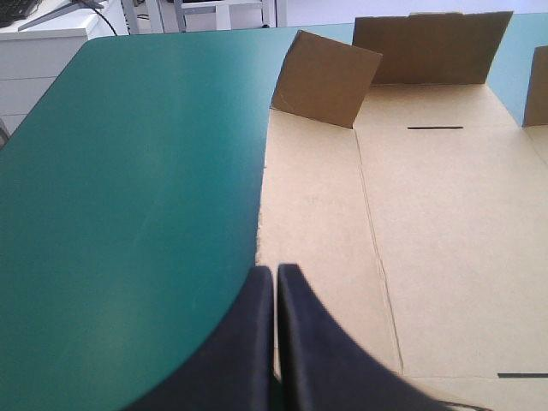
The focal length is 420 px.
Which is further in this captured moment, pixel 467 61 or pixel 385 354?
pixel 467 61

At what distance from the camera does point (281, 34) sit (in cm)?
70.0

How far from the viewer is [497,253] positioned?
1.100 ft

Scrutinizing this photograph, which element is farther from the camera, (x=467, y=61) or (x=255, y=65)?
(x=255, y=65)

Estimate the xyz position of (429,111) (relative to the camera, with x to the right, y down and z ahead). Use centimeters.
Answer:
(18.5, -8.5, 49.5)

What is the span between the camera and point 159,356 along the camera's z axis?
0.928 ft

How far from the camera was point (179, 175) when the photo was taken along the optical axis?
0.43m

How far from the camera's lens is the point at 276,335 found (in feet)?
0.35

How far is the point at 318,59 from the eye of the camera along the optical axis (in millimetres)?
427

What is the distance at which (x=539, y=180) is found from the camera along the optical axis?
399 mm

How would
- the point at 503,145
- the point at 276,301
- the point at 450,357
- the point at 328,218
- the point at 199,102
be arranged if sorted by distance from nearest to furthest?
the point at 276,301 → the point at 450,357 → the point at 328,218 → the point at 503,145 → the point at 199,102

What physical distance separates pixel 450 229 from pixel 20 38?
1.36 m

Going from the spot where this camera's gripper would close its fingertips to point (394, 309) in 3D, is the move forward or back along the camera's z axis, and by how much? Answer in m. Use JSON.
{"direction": "forward", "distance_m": 0.178}

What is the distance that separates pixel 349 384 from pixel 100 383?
257 mm

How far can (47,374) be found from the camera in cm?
27.7

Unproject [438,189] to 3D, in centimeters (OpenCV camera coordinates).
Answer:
(15.6, 0.5, 39.5)

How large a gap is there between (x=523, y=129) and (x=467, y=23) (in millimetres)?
131

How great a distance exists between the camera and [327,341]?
0.08 metres

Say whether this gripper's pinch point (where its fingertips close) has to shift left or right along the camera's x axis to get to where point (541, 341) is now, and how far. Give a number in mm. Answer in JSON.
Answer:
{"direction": "right", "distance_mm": 175}

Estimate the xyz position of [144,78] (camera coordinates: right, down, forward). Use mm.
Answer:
(-178, -150, 601)

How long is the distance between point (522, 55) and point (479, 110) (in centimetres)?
17.6

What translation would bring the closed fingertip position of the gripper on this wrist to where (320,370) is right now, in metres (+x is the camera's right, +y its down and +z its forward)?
(0.006, -0.002, -0.051)

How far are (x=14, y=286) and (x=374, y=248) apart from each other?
28.4 cm

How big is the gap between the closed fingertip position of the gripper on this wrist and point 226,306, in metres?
0.20

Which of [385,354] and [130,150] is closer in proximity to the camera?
[385,354]

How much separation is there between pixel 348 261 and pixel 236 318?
0.839ft

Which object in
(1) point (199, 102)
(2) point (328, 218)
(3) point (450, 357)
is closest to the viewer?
(3) point (450, 357)
